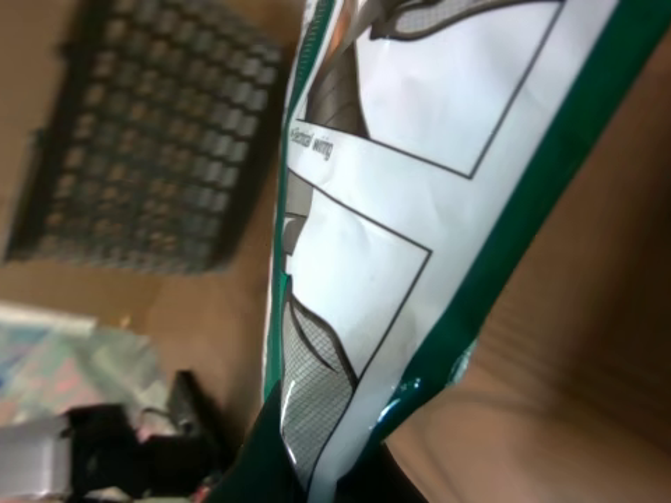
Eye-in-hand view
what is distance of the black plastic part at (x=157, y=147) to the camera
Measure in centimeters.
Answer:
In camera coordinates, the black plastic part at (x=157, y=147) has a depth of 55.6 centimetres.
